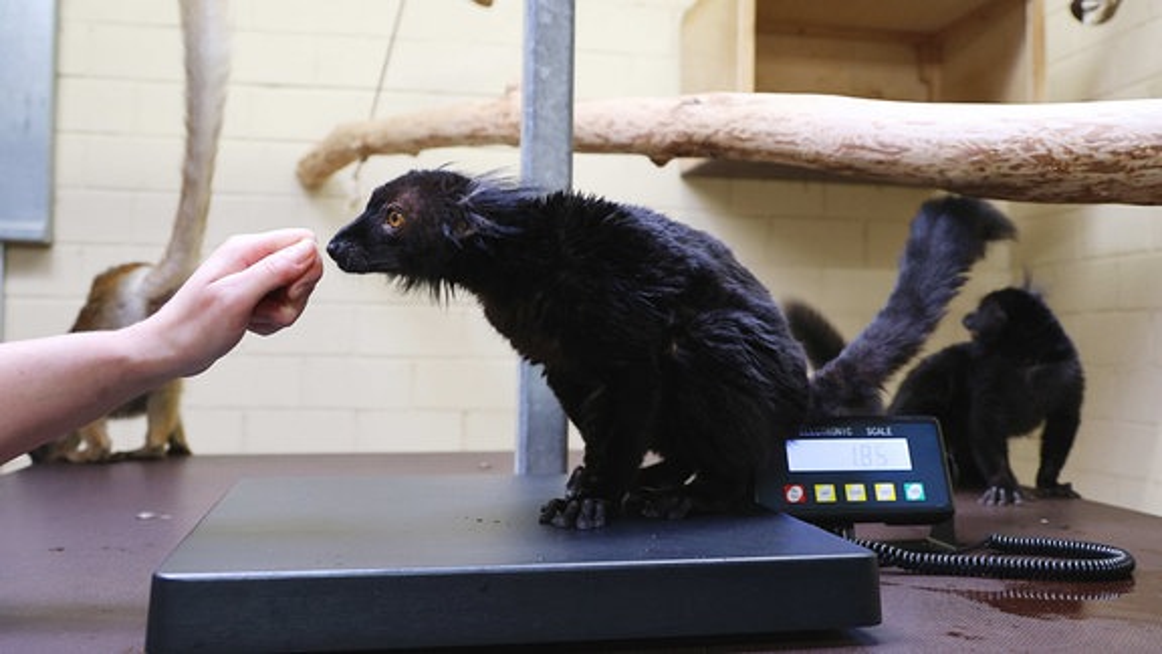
Q: Of the scale number readout and the coiled cable, name the bigger one. Tell me briefly.
A: The coiled cable is the larger one.
